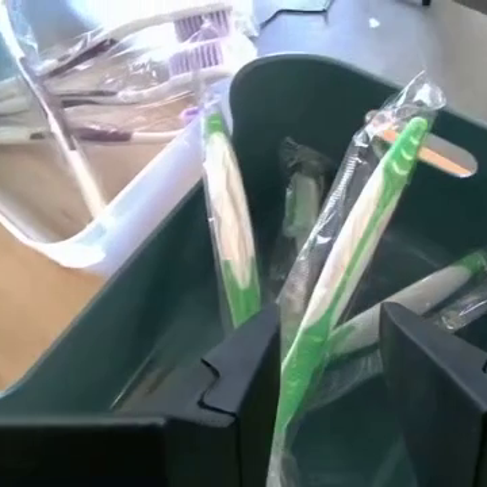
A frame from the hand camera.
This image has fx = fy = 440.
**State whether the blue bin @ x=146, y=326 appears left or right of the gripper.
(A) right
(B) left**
B

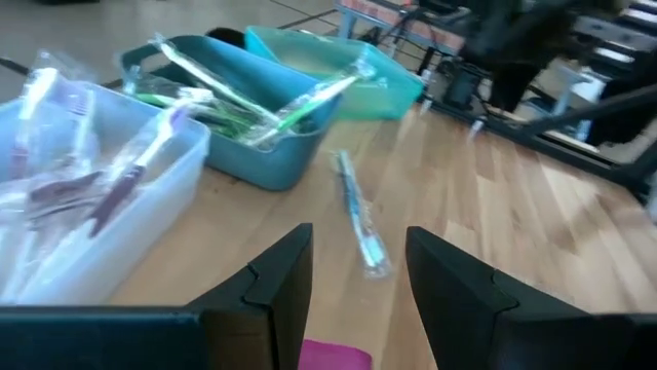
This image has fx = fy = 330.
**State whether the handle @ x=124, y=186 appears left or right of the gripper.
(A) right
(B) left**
B

